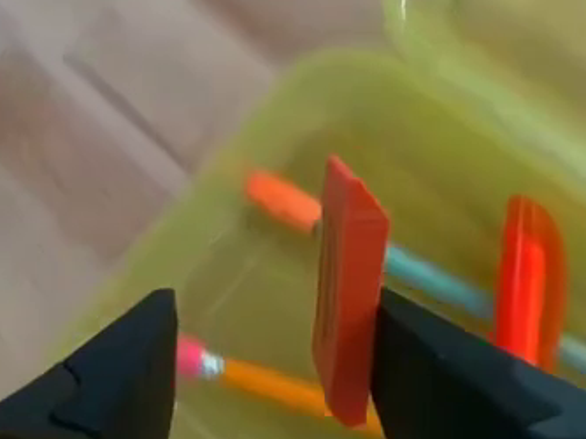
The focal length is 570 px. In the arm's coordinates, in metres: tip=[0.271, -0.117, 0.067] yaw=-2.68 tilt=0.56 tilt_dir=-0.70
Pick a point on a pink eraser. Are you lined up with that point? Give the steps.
Pink eraser: at (190, 350)
Spot straight below the gripper: (316, 306)
Gap right in the image ≈ -0.037 m
Gap up in the image ≈ -0.013 m
Image right, in the arm's axes = (cos(yaw), sin(yaw)) = (cos(-2.68), sin(-2.68)) = (-0.895, -0.445)
Image up, in the arm's axes = (-sin(yaw), cos(yaw)) = (0.445, -0.895)
Move = gap right × image right + gap up × image up = -0.037 × (-0.895, -0.445) + (-0.013) × (0.445, -0.895) = (0.027, 0.028) m
Target = tip + move = (0.271, -0.117) + (0.027, 0.028) = (0.298, -0.089) m
Distance to move = √(0.027² + 0.028²) = 0.039 m
Lined up (within 0.02 m)? 0.039 ≥ 0.02, so no
